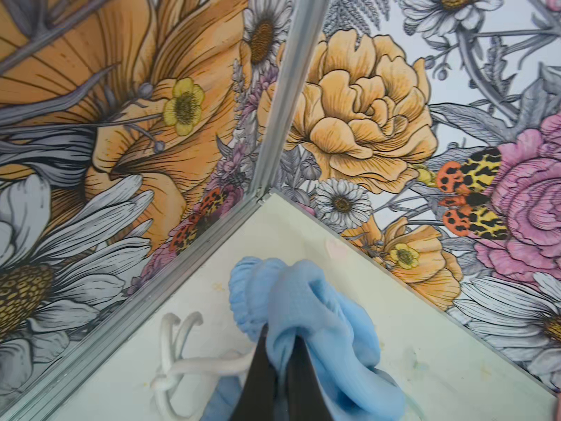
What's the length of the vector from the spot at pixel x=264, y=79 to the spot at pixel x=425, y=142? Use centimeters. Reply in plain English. 28.0 cm
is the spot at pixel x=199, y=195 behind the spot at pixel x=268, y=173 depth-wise No.
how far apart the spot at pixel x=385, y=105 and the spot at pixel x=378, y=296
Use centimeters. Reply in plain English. That's roughly 34.1 cm.
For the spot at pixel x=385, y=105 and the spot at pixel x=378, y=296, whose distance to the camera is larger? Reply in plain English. The spot at pixel x=378, y=296 is the more distant one.
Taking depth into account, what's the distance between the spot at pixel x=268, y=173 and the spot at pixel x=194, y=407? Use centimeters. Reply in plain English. Just about 42.0 cm.
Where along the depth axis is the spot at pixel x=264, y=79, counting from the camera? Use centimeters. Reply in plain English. Depth: 37.8 cm.
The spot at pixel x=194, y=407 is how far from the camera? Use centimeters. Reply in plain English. Around 31.3 cm.
